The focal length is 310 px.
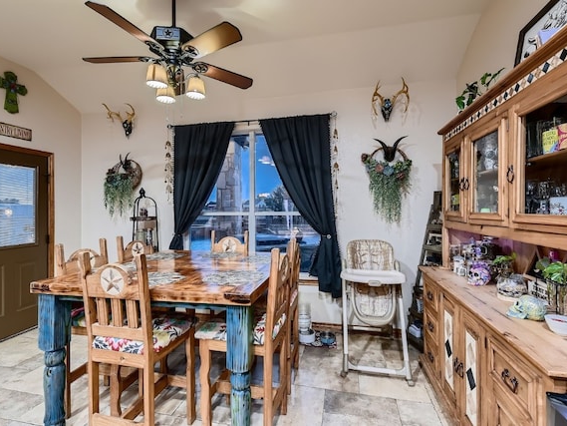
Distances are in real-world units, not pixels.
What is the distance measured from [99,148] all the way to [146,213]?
1.29 m

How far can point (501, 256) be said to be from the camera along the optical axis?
2.10 meters

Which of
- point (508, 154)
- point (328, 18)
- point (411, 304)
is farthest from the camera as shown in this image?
point (411, 304)

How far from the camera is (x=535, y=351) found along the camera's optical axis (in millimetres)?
1201

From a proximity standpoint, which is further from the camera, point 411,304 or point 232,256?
point 411,304

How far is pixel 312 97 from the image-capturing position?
12.1 ft

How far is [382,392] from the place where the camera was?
2.41 meters

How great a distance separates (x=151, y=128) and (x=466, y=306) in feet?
13.3

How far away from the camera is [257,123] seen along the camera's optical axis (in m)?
3.82

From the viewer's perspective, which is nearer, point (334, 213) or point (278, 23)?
point (278, 23)

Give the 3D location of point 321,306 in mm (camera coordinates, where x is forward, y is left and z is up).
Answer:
(3670, -446, -1114)

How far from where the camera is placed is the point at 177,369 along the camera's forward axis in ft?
9.00

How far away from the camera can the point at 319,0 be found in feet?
8.35

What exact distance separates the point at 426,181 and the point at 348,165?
34.0 inches

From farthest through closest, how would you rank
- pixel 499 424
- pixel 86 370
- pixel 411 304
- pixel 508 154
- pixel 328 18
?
pixel 411 304 > pixel 328 18 > pixel 86 370 > pixel 508 154 > pixel 499 424

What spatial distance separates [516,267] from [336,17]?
2477 mm

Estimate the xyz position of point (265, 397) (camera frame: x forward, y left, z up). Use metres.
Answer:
(1.84, 0.11, -1.10)

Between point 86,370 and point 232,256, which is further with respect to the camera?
point 232,256

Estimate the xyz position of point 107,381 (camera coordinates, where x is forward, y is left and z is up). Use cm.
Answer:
(246, 144, -137)

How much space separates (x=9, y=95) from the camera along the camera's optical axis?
10.9ft

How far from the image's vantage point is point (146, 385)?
5.49ft

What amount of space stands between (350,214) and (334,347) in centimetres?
145

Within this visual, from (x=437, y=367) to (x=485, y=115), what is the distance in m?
1.77
